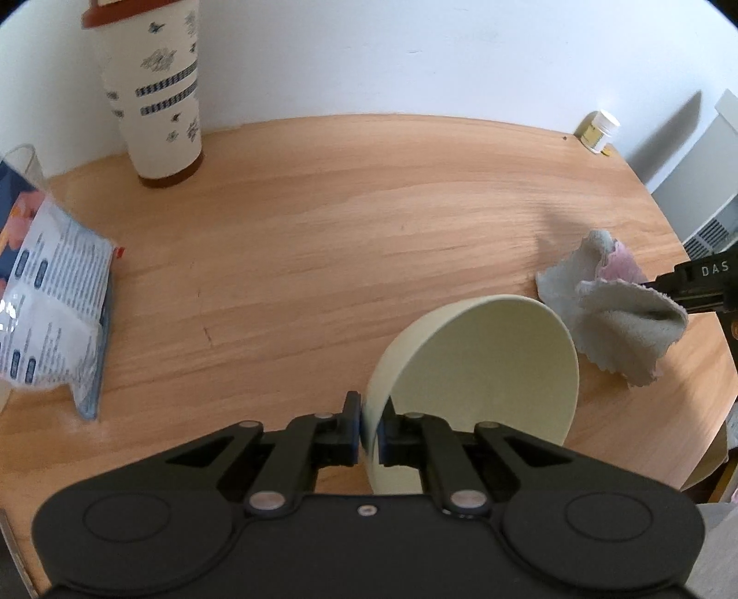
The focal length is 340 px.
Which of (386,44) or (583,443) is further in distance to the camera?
(386,44)

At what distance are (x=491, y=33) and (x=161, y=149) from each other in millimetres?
343

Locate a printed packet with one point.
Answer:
[50,304]

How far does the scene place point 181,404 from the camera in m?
0.183

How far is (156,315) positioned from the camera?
0.662 ft

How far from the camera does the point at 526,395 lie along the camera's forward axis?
162 millimetres

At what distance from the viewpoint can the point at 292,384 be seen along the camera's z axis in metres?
0.202

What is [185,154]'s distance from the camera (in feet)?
0.767

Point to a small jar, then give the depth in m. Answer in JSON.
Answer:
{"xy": [599, 130], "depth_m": 0.385}

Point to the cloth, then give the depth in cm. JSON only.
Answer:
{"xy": [618, 313], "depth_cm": 19.9}

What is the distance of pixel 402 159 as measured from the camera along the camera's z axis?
30.7cm

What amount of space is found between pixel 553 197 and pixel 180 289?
1.241ft

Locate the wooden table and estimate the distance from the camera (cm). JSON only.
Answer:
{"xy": [323, 239], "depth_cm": 25.0}

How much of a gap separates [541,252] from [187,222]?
310mm

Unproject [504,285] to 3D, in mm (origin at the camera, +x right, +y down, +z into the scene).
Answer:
(110, -24, 264)

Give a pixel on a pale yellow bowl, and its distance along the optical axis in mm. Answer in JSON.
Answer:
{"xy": [489, 368], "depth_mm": 162}

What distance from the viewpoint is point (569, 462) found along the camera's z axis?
2.64 inches

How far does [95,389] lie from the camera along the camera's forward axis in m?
0.167

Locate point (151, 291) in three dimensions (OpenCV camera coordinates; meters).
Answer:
(-0.154, -0.017, 0.208)

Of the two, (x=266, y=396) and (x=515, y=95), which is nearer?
(x=266, y=396)

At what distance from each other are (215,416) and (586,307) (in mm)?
265

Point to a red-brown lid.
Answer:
(127, 10)

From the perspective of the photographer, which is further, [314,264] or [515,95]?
[515,95]
